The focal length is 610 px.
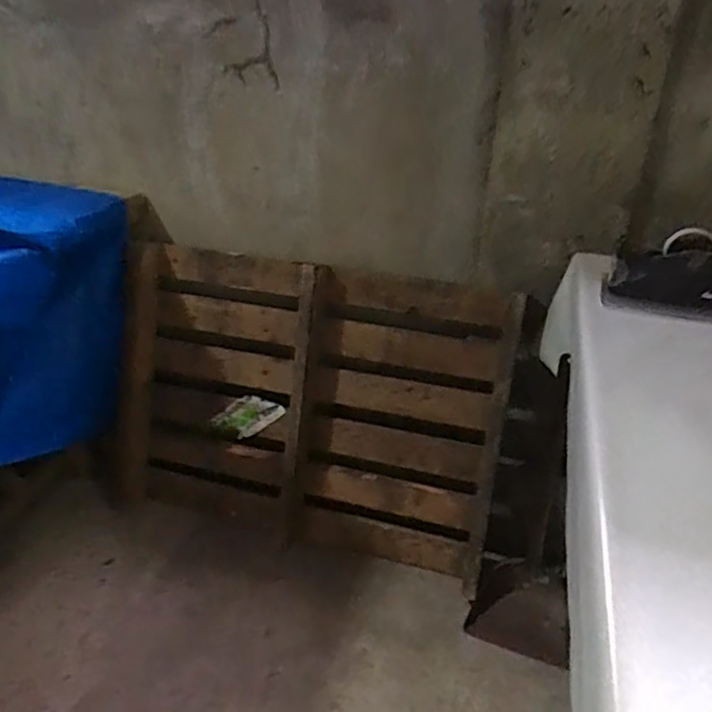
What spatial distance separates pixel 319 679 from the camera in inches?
50.12

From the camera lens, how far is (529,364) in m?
1.436

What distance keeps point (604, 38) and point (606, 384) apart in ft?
2.339

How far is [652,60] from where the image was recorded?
1.090 m

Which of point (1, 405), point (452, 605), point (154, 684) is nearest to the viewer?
point (1, 405)

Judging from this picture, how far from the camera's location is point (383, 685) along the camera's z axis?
4.155ft

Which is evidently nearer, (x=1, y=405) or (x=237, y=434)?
(x=1, y=405)

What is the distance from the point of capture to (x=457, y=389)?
1393mm

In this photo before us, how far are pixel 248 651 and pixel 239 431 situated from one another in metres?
0.523

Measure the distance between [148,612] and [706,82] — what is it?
5.143ft

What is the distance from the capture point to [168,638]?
135.0 cm

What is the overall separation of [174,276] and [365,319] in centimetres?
49.3

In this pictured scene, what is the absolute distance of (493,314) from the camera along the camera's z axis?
1.350 m

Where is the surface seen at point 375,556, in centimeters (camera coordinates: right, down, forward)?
(4.8, 50.1, 152.6)

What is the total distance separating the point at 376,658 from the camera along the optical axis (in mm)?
1327

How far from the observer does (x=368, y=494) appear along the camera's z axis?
5.023ft

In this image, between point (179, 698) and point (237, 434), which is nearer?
point (179, 698)

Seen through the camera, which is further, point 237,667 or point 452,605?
point 452,605

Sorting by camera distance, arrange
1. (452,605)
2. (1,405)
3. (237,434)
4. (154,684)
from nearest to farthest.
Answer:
1. (1,405)
2. (154,684)
3. (452,605)
4. (237,434)

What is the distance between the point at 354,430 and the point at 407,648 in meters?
0.504

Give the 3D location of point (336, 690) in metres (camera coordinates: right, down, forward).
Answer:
(-0.040, 0.682, 1.250)

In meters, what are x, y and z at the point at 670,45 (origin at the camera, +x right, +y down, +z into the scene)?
(0.546, -0.539, 1.064)

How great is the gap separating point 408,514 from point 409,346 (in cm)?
42.4
